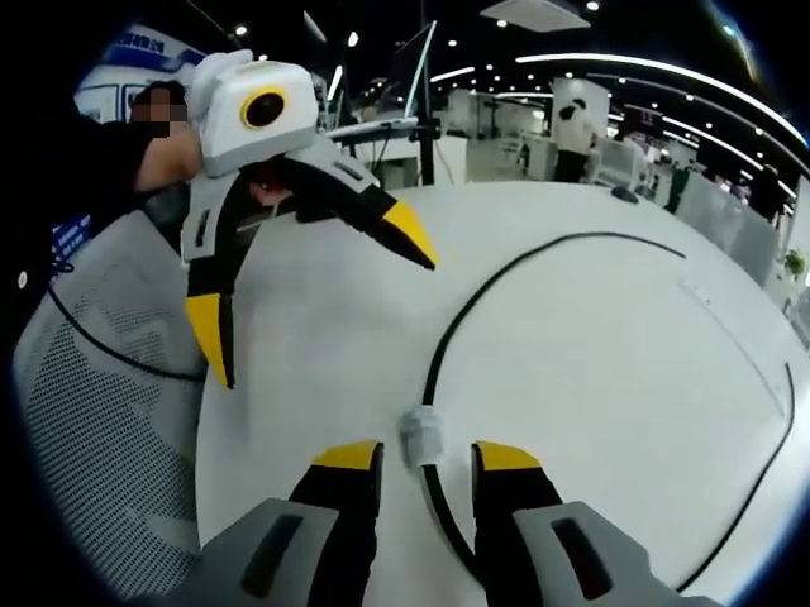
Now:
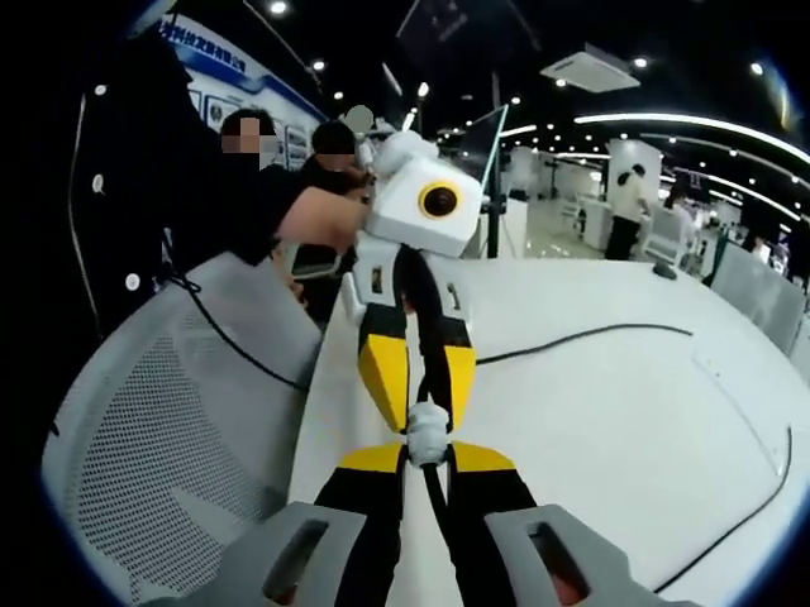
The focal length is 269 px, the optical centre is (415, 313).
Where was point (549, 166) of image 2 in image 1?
[489, 106]
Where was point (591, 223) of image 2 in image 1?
[535, 157]
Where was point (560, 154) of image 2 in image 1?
[499, 94]
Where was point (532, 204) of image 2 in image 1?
[472, 143]
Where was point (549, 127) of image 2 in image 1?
[488, 67]
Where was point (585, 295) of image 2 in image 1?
[541, 214]
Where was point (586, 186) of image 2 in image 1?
[529, 124]
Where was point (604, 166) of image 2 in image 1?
[547, 104]
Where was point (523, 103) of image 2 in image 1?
[460, 45]
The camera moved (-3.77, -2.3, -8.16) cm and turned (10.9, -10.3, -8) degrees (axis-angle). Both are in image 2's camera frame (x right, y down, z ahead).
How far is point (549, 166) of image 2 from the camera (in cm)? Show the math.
In image 1: (489, 106)
Lens distortion: too large to triangulate
Estimated depth ≈ 392.9 cm
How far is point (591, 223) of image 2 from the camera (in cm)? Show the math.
In image 1: (535, 157)
Lens distortion: too large to triangulate
Estimated depth ≈ 299.1 cm
